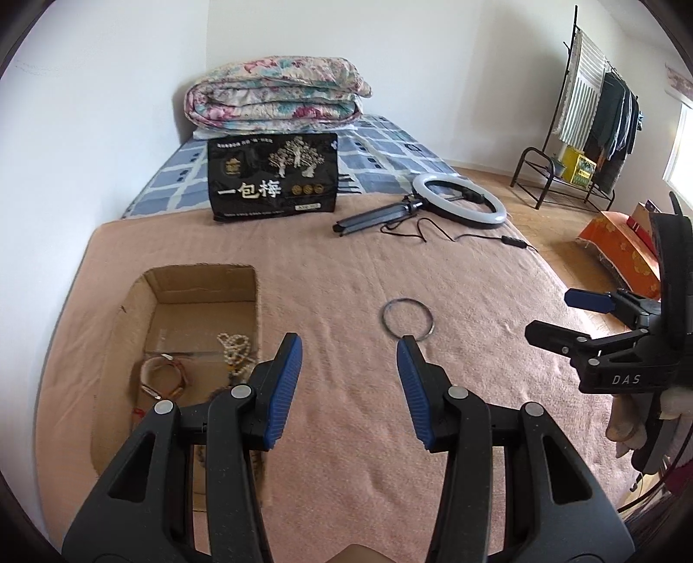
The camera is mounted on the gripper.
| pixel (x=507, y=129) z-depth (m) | 1.591 |
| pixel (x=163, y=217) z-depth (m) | 0.442 |
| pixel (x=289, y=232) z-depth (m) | 0.450 |
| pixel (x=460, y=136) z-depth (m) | 1.611 |
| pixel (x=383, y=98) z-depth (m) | 1.348 |
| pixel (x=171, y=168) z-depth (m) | 0.676 |
